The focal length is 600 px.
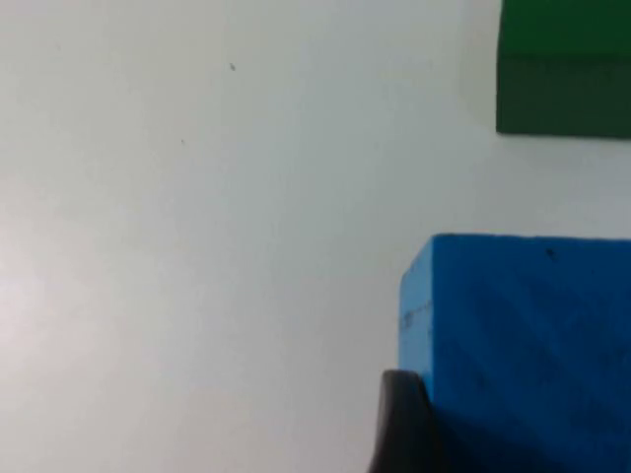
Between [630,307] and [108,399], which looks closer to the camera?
[630,307]

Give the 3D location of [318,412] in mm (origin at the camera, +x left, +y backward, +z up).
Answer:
(-2, -221, -58)

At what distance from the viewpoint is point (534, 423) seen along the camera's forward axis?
99 mm

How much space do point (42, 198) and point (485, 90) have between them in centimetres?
19.8

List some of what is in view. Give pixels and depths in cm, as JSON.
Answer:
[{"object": "green cube", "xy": [567, 69], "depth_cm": 17.5}, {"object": "blue cube", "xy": [523, 345], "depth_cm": 10.4}]

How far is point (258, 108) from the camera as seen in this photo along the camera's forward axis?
257mm

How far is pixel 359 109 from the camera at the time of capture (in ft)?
0.799

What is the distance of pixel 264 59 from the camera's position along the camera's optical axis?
26.1cm

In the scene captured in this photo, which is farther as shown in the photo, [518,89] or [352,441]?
[352,441]

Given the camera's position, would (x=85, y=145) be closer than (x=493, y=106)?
No

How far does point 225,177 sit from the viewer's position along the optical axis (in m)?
0.254

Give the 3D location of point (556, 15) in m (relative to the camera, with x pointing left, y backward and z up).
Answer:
(-0.070, -0.175, 0.069)

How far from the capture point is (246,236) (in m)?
0.245

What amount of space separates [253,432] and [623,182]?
0.159 m

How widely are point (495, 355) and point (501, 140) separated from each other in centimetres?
14.0

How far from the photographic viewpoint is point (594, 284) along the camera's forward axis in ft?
0.341

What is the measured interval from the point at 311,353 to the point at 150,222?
0.092m

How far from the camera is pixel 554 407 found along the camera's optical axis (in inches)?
3.93
